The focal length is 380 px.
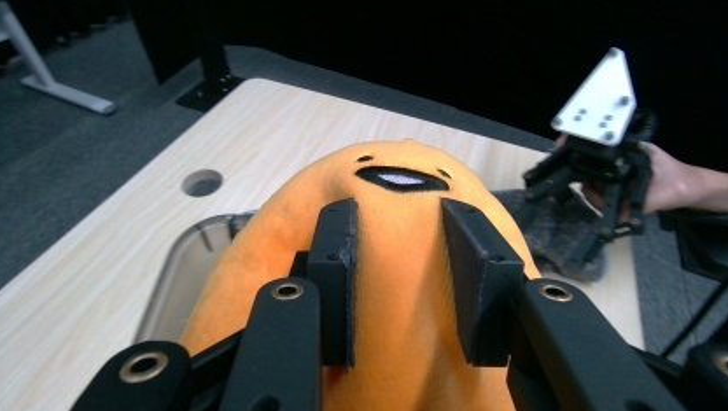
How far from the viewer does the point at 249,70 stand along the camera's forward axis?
180.3 centimetres

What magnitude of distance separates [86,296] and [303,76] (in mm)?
1581

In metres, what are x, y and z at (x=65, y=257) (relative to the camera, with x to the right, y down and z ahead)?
(-0.314, 0.055, 0.396)

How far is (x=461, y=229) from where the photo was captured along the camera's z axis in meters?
0.092

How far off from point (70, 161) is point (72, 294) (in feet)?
4.525

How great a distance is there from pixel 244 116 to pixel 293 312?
55.8 centimetres

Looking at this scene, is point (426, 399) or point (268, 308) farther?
point (426, 399)

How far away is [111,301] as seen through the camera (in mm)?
367

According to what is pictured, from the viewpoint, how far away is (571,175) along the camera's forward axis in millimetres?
360

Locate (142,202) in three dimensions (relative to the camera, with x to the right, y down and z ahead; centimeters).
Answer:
(-26.5, -0.4, 45.4)

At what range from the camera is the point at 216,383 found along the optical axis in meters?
0.066

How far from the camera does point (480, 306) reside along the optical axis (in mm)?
80

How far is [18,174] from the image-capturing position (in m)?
1.387

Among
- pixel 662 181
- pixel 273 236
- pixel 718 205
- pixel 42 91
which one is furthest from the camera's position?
pixel 42 91

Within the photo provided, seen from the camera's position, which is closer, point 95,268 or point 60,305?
point 60,305

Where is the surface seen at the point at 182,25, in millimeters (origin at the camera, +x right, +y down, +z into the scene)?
(-683, -681, 1423)

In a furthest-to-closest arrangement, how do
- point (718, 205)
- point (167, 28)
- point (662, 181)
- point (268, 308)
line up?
1. point (167, 28)
2. point (718, 205)
3. point (662, 181)
4. point (268, 308)

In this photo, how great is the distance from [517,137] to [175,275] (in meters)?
1.432

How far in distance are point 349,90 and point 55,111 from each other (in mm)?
1288

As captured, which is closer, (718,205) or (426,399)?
(426,399)

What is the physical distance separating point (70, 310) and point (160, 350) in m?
0.393

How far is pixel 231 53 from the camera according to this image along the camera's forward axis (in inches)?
75.24

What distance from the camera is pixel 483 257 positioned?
0.078 metres
